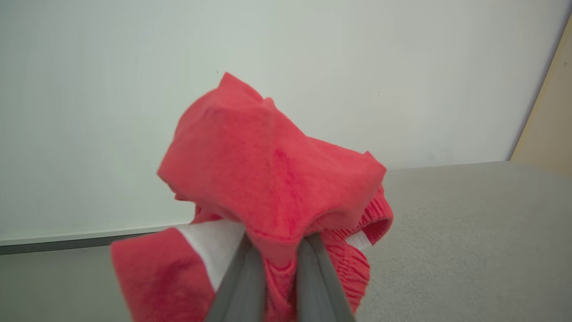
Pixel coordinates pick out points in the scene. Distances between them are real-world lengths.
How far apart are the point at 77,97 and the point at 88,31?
0.177 metres

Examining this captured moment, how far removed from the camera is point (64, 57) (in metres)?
0.535

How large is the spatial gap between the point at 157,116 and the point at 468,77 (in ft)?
3.614

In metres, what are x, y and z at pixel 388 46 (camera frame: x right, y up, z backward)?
(0.336, 0.428, -0.694)

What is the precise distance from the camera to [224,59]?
62.1 centimetres

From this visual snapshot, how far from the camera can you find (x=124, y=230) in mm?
766

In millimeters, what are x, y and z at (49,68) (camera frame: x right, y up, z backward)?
(-617, 289, -536)

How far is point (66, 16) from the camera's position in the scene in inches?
19.74

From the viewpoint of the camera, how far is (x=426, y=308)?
24.9 centimetres

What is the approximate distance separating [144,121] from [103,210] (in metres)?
0.348

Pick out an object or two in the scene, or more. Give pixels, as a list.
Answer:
- red cloth (268, 178)

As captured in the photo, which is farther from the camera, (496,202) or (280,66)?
(280,66)

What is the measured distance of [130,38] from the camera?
0.553 meters

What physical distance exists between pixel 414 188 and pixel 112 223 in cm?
94.2

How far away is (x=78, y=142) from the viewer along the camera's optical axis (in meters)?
0.624

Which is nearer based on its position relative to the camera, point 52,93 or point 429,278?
point 429,278

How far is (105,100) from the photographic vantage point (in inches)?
23.49
